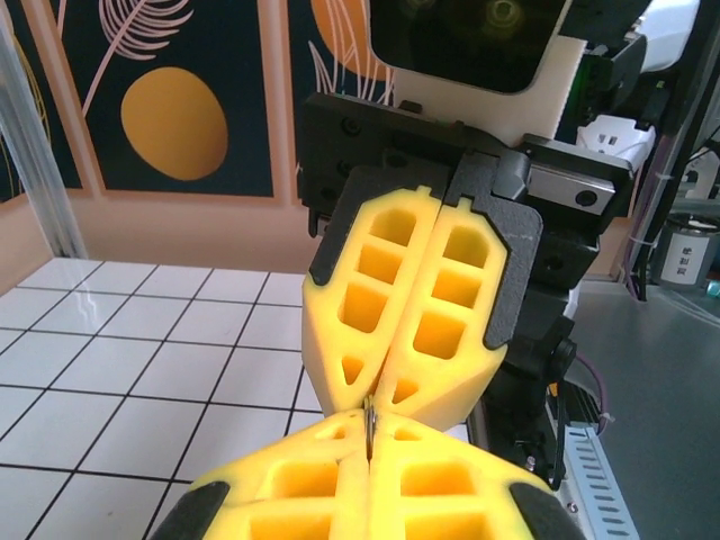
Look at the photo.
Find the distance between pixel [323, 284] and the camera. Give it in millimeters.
108 mm from the camera.

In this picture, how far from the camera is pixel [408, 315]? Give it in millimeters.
Approximately 104 mm.

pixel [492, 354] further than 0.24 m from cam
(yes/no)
No.

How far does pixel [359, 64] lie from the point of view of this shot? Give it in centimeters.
Approximately 64.9 cm.

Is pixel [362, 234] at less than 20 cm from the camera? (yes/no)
Yes.

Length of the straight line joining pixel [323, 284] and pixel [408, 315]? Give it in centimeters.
Just about 2.2 cm.

